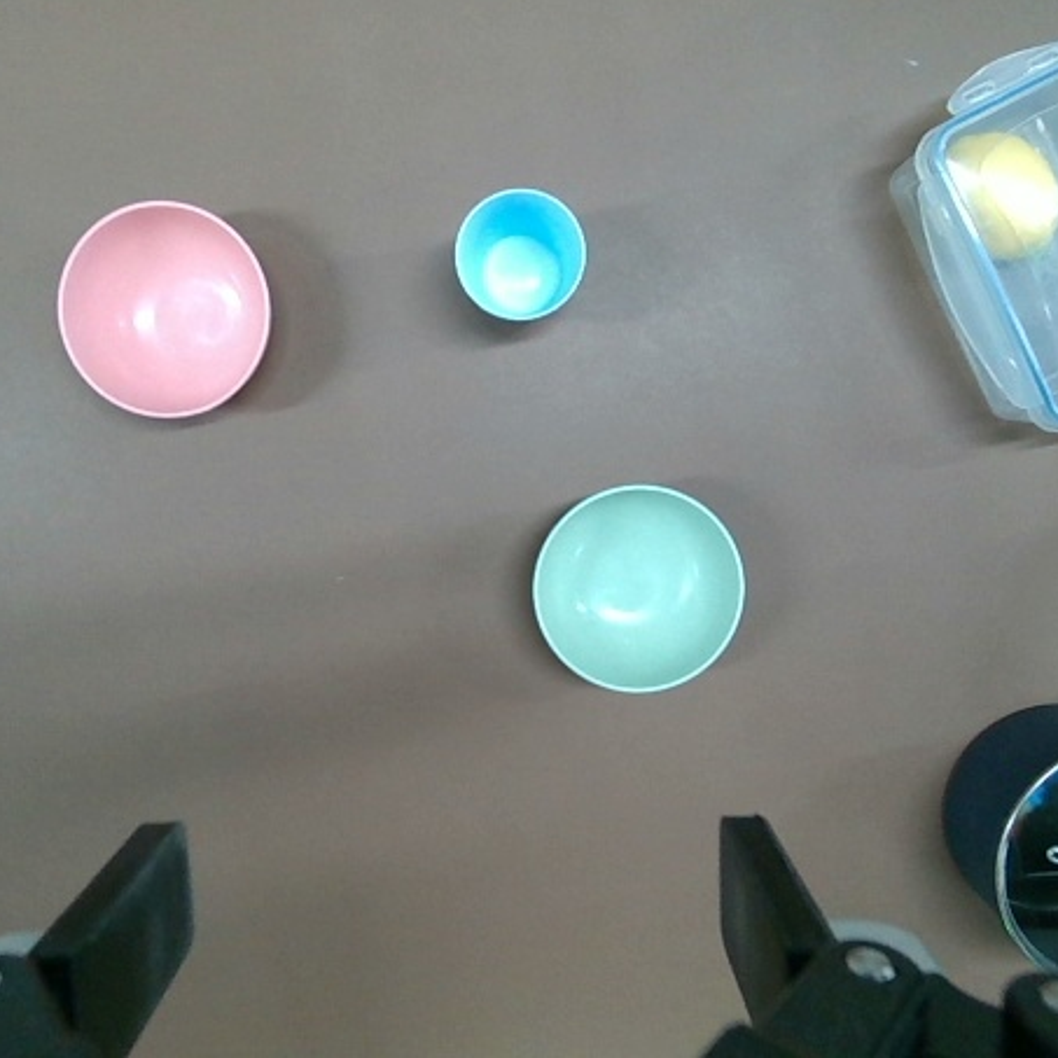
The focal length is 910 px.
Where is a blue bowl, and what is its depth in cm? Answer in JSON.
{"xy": [519, 246], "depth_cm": 61.3}
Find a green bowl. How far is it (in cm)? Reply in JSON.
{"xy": [638, 580], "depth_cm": 63.3}
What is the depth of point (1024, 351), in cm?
54.4
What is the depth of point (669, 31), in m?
0.599
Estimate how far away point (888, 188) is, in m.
0.607
